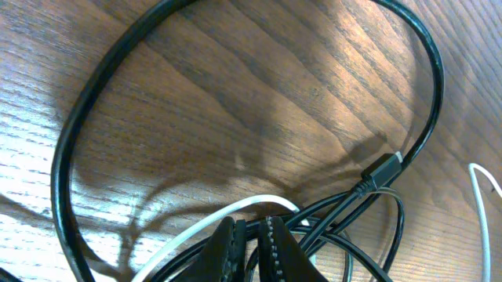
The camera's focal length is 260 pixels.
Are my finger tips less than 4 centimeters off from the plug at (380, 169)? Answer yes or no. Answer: no
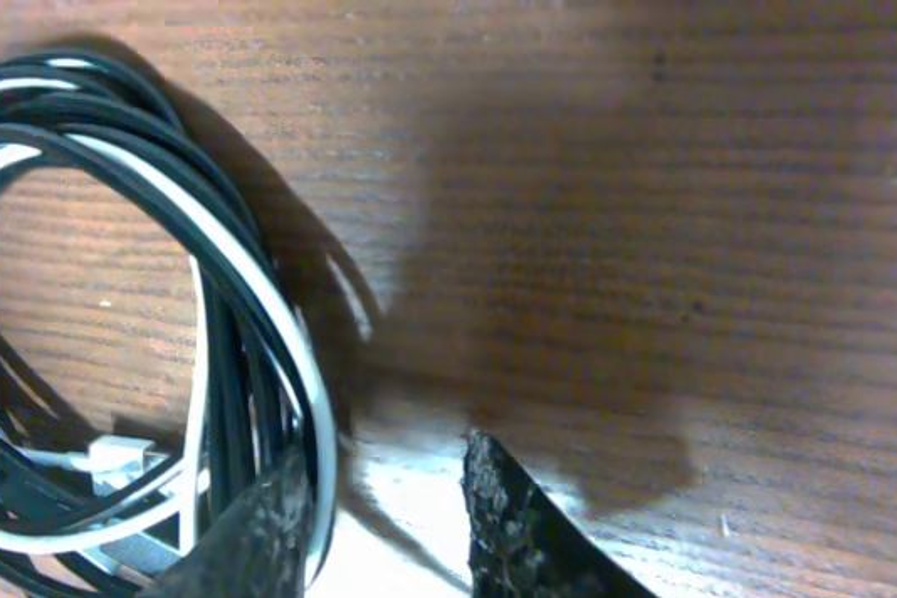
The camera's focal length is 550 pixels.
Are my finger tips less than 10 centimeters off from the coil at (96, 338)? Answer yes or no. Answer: yes
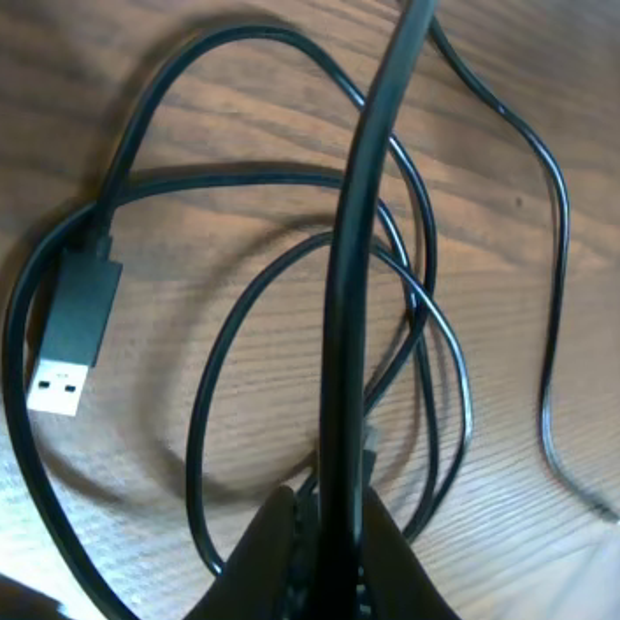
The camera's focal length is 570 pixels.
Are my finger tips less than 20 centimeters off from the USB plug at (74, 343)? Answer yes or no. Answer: yes
